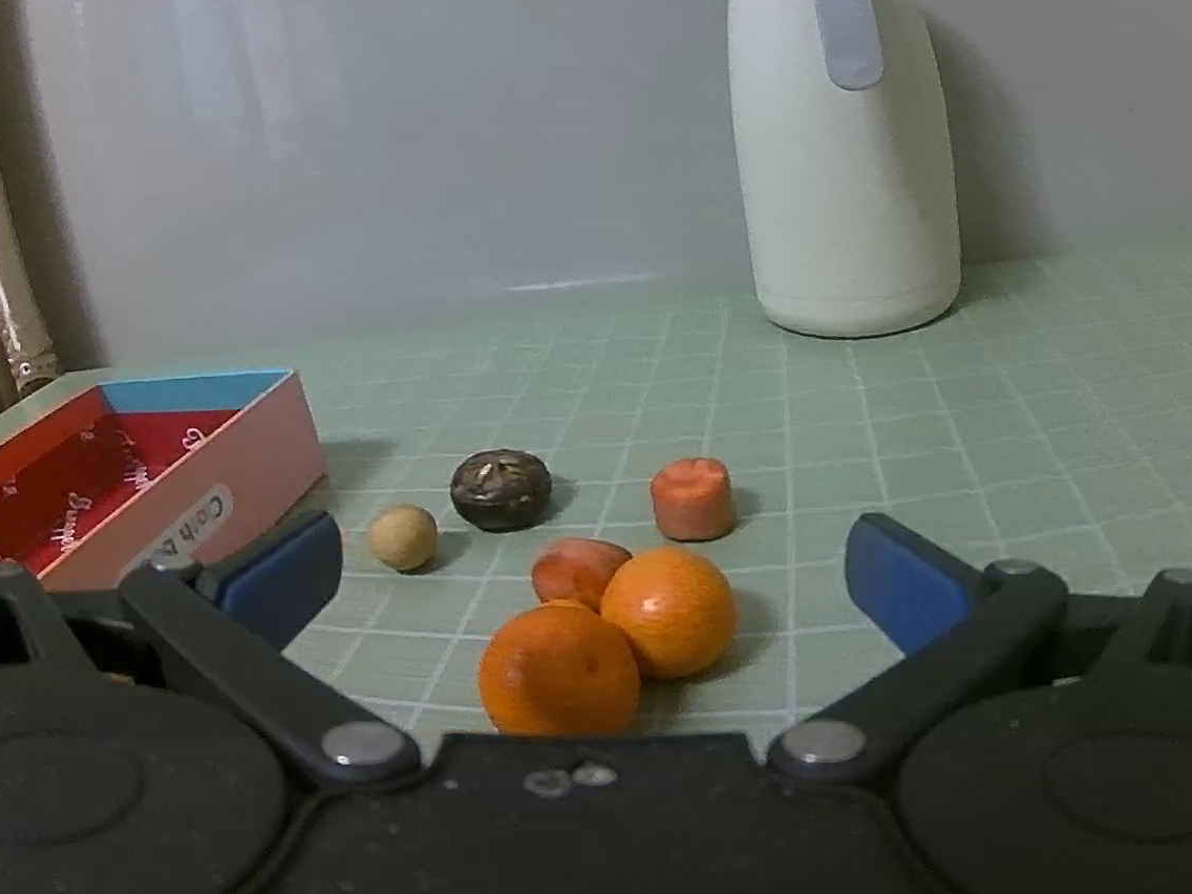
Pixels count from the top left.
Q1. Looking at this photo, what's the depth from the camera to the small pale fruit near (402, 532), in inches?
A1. The camera is 11.3 in from the small pale fruit near (402, 532).

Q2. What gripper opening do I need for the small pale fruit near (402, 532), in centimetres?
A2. About 2.7 cm across.

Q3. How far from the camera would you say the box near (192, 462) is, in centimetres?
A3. Its depth is about 29.2 cm.

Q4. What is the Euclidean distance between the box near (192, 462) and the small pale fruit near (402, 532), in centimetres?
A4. Around 9.7 cm, point to point.

